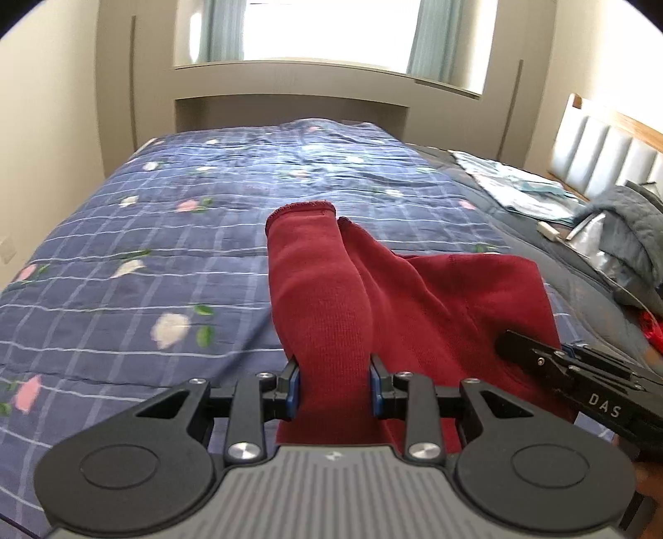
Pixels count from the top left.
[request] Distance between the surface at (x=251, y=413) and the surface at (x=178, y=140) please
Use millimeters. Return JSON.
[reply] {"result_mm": 1217}
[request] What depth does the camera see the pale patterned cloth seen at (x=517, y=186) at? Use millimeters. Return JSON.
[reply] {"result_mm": 989}
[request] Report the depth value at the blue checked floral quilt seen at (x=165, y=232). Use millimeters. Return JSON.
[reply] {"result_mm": 468}
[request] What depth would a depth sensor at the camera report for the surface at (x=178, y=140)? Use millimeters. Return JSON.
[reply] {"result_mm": 969}
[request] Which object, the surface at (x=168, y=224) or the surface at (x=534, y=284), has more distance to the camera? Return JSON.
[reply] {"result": "surface at (x=168, y=224)"}
